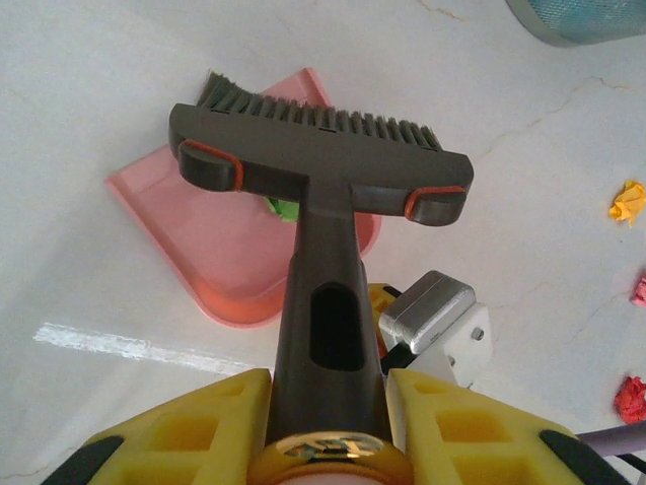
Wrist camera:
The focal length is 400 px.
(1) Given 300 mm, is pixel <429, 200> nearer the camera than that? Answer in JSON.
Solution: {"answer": true}
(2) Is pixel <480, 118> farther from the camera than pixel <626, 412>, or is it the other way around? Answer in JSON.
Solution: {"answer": "pixel <626, 412>"}
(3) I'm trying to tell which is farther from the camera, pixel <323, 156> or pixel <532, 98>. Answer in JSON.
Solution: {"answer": "pixel <532, 98>"}
